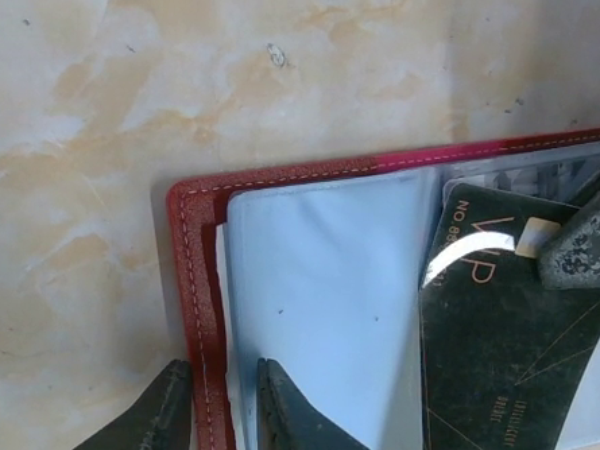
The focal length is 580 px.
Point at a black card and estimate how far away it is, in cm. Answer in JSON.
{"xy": [511, 333], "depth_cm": 16.2}
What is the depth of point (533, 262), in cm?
15.6
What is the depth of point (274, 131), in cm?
14.9
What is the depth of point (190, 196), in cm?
14.3
